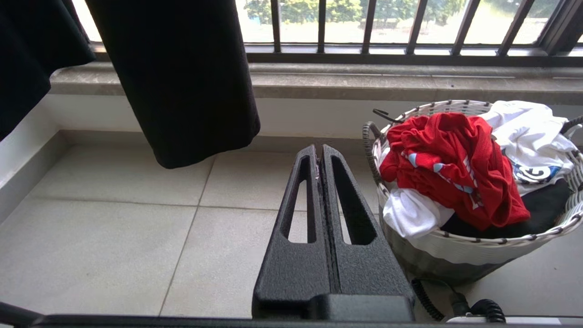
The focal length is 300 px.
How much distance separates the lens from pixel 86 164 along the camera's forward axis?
1.036 m

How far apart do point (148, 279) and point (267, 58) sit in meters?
0.688

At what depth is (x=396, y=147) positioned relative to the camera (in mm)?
506

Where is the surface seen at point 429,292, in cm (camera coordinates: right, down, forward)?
(33.0, 29.8, 69.5)

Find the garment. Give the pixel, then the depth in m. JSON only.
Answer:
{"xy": [455, 169], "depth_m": 0.424}

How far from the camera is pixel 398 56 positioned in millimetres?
828

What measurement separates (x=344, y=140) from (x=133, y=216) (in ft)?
2.282

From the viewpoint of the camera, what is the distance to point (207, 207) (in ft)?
2.928

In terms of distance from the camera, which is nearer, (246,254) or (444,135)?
(444,135)

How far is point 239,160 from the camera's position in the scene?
3.309 feet

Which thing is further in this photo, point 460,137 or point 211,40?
point 460,137

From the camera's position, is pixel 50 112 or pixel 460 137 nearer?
pixel 460 137

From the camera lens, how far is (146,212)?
2.915 feet

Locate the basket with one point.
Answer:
[437, 107]

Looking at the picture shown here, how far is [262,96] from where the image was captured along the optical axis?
2.846 feet

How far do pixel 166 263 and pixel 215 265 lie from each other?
0.133 metres

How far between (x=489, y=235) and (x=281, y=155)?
666mm

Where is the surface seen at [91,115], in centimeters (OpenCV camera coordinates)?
(-67.6, -17.3, 100.1)

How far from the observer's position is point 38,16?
0.375 metres
